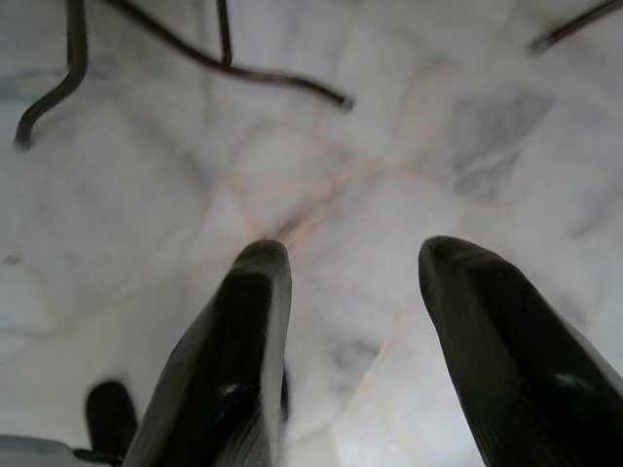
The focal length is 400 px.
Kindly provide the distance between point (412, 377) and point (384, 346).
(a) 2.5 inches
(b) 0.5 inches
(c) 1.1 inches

(a)

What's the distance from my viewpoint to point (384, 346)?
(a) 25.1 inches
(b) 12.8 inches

(a)

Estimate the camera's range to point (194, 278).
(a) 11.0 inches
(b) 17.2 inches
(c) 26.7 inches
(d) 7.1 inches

(c)

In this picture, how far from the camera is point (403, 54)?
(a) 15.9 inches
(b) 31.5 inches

(b)

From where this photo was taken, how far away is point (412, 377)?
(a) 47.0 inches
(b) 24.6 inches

(b)

